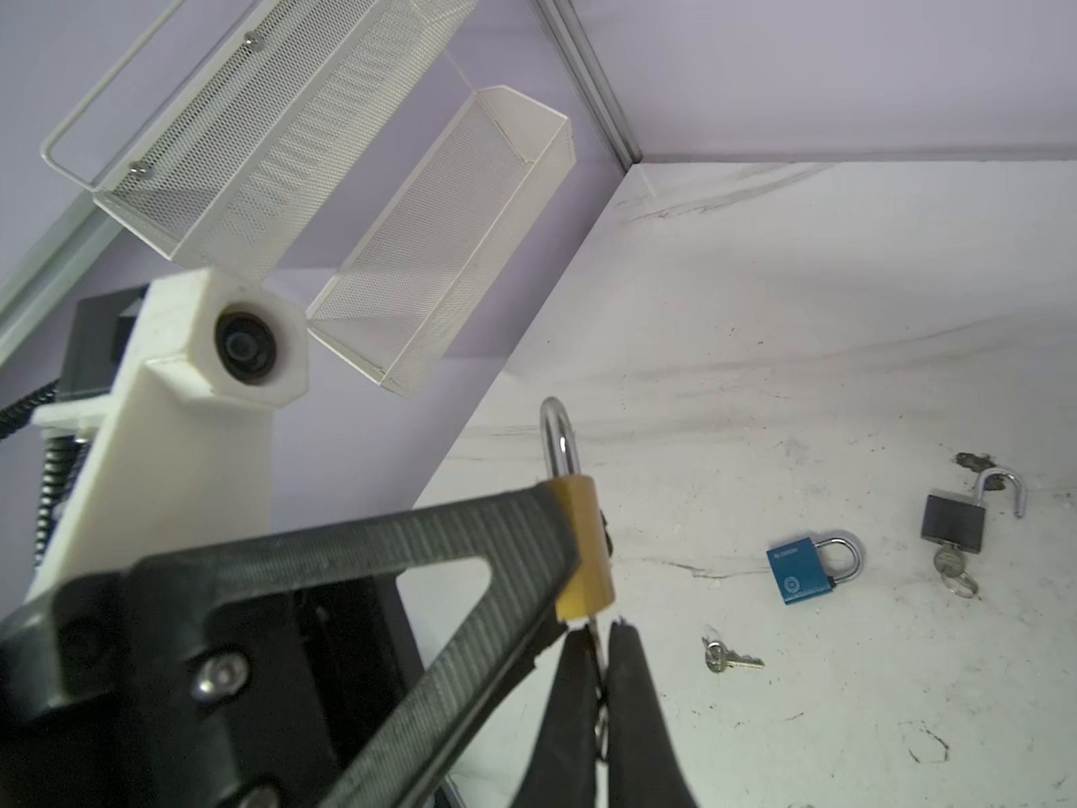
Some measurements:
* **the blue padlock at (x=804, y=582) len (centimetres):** 6.3
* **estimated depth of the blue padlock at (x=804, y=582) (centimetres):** 33.0
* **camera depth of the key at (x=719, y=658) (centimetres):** 34.8
